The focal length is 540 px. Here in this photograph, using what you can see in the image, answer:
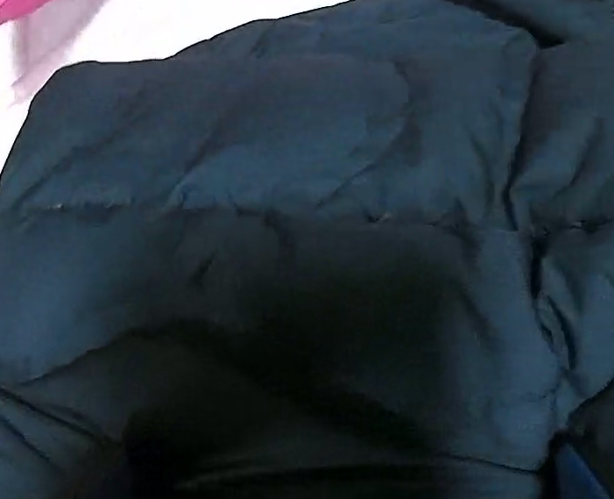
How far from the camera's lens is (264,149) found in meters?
0.153

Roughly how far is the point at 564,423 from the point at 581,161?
0.066 metres

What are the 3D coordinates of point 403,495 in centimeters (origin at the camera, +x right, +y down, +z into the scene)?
(2.0, 5.0, 10.0)

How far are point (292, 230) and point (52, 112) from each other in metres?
0.112

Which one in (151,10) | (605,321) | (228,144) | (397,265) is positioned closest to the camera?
(605,321)

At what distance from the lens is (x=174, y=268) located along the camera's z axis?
0.459 ft

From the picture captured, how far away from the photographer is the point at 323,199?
14.8 centimetres

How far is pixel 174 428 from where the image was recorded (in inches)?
4.44

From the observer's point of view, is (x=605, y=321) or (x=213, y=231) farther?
(x=213, y=231)

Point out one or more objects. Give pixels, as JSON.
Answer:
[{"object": "dark navy padded jacket", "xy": [426, 222]}]

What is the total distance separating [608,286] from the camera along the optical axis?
0.341 feet

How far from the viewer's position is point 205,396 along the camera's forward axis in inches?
4.57

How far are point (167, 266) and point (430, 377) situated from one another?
0.075 metres

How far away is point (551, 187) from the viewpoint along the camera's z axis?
124 mm

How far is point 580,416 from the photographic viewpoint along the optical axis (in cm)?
10.3

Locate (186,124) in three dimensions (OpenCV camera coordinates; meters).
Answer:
(-0.039, -0.041, 0.168)

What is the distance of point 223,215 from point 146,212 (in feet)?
0.082

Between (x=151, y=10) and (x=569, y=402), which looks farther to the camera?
(x=151, y=10)
